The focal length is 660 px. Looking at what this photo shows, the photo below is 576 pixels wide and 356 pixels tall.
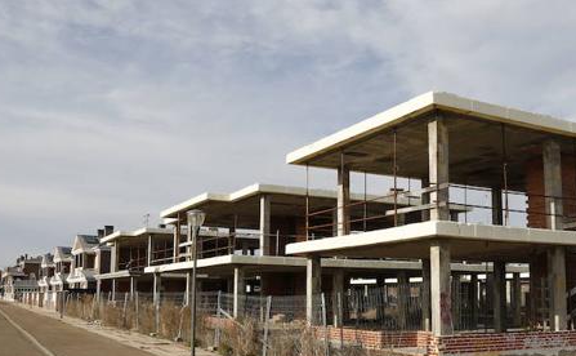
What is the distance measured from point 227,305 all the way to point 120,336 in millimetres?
7881

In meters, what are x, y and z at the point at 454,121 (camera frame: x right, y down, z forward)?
(4.71, -1.59, 18.87)

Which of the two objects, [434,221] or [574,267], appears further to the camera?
[574,267]

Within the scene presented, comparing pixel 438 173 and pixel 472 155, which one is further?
pixel 472 155

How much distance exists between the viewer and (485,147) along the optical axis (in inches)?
881

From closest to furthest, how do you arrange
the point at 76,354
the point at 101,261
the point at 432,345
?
the point at 432,345 → the point at 76,354 → the point at 101,261

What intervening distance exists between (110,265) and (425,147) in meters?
47.0

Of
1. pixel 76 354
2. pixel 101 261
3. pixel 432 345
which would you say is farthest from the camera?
pixel 101 261

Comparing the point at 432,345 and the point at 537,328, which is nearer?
the point at 432,345

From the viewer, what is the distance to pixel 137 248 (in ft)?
192

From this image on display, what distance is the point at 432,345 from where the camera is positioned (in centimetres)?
1675

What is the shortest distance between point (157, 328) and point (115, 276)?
25088 mm

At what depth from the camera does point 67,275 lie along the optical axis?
78.8 meters

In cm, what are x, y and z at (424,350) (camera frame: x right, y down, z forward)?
(352, 445, 1707)

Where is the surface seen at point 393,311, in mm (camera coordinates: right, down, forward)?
(3500, 4431, 21901)

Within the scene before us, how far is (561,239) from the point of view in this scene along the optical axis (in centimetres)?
1909

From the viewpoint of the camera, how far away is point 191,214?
1997 cm

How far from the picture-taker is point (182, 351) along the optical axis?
21.6 metres

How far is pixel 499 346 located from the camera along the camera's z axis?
17808 millimetres

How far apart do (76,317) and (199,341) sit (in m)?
27.3

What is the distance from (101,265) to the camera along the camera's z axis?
205ft

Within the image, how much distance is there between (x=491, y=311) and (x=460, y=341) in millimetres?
16688

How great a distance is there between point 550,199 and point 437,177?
5.44 meters
